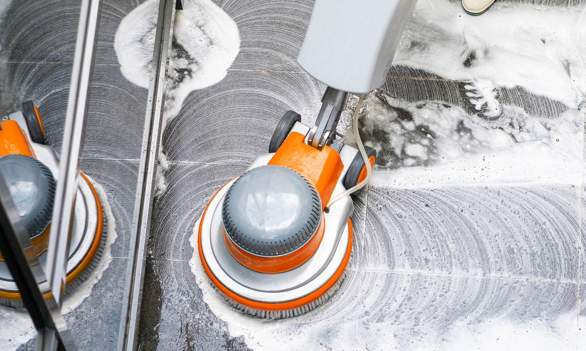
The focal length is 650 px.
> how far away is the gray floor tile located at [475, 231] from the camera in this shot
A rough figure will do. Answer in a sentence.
I'd say 2.0 metres.
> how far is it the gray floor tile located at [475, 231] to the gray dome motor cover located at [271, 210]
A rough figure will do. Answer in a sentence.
That's roughly 0.7 metres.
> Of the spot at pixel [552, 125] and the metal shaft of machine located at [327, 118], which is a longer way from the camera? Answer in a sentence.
The more distant is the spot at pixel [552, 125].
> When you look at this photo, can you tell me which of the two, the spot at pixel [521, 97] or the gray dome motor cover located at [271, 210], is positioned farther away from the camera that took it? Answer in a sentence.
My answer is the spot at pixel [521, 97].
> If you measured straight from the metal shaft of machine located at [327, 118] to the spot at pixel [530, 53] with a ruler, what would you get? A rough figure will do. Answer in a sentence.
My estimate is 0.9 metres.
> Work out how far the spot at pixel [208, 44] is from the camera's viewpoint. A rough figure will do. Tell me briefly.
2.2 metres from the camera.
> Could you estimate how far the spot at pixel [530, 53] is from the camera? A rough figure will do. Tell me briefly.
2.2 metres.
